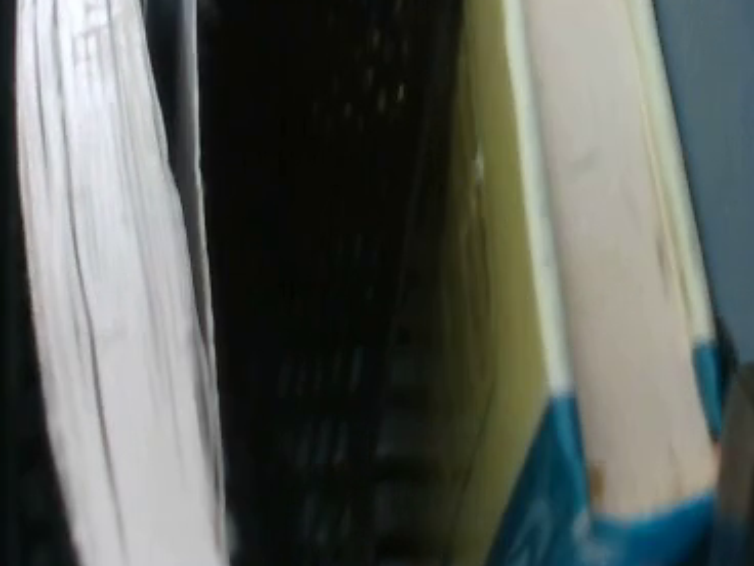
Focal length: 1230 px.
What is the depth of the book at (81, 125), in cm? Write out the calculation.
True size ≈ 1.8 cm
Edge pixels: (19, 131), (162, 119)
Apparent size = sqrt((162 - 19)^2 + (131 - 119)^2) = 144 px
Distance = focal length * true size / apparent size = 1230 * 1.8 / 144 = 15.4 cm
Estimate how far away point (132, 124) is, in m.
0.162
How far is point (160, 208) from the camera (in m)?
0.156
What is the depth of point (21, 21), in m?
0.170
